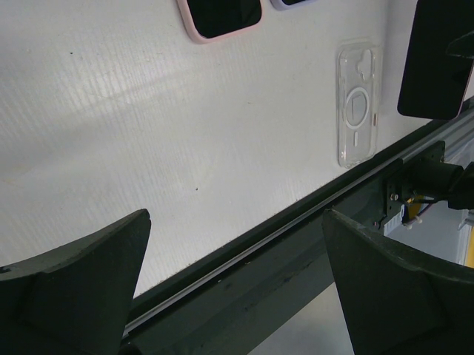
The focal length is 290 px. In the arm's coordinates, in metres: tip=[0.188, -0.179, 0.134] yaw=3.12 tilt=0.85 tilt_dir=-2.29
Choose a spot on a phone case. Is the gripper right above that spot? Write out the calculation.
Phone case: pixel (195, 35)
Spot straight below the gripper: (151, 170)
Offset right in the picture ≈ 0.039 m
Offset up in the picture ≈ 0.107 m
Picture right, in the arm's axes = (cos(yaw), sin(yaw)) = (cos(3.12), sin(3.12)) = (-1.000, 0.022)
Picture up, in the arm's axes = (-sin(yaw), cos(yaw)) = (-0.022, -1.000)
Move = offset right × picture right + offset up × picture up = 0.039 × (-1.000, 0.022) + 0.107 × (-0.022, -1.000) = (-0.041, -0.106) m
New position = tip + move = (0.188, -0.179) + (-0.041, -0.106) = (0.147, -0.285) m
Length of the move = √((-0.041)² + (-0.106)²) = 0.114 m
Lined up (within 0.02 m)? 0.114 ≥ 0.02, so no
